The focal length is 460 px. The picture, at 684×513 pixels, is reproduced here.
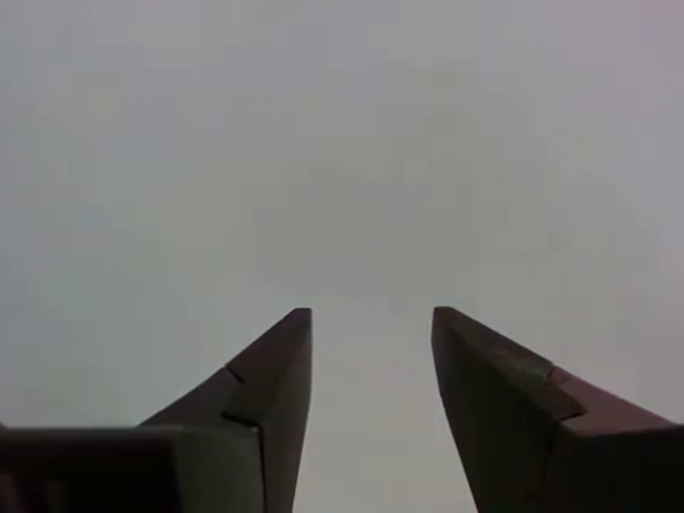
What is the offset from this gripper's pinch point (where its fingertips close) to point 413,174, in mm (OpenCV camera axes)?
(30, -63, 145)

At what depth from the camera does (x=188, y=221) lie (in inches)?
10.66

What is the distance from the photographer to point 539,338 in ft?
0.84

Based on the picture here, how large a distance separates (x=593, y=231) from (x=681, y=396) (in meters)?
0.10

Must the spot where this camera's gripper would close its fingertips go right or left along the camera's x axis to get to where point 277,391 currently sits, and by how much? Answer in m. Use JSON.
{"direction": "left", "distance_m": 0.019}

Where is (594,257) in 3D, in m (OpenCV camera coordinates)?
(0.136, 0.000, 0.248)

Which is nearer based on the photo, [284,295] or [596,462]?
[596,462]

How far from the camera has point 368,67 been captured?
0.25 m

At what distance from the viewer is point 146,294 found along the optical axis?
278 millimetres

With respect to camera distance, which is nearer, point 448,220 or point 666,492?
point 666,492

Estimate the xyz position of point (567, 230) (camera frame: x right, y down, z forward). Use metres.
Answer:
(0.121, -0.014, 0.248)

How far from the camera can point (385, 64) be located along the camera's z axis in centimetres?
25.0

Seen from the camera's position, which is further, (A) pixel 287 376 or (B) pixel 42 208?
(B) pixel 42 208

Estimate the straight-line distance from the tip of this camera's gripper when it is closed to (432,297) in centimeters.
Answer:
15.6

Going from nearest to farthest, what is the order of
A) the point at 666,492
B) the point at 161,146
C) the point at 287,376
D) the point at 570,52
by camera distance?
1. the point at 666,492
2. the point at 287,376
3. the point at 570,52
4. the point at 161,146

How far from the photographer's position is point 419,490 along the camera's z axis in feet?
0.89

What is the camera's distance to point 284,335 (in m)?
0.09

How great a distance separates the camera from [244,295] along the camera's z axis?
27.2cm

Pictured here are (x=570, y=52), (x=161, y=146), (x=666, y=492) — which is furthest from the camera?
(x=161, y=146)

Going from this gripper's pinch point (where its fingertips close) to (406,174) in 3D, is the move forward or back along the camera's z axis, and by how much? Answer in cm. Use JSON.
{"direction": "forward", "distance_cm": 14.5}

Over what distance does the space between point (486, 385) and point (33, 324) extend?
30.5cm

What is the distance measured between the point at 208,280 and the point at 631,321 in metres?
0.24

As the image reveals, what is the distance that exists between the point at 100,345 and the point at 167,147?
0.13 metres

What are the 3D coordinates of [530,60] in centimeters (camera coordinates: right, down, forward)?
(10.0, -10.3, 24.2)

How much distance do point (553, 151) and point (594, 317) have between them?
92mm

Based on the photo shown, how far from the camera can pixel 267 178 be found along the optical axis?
0.26 metres

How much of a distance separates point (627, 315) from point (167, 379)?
0.27m
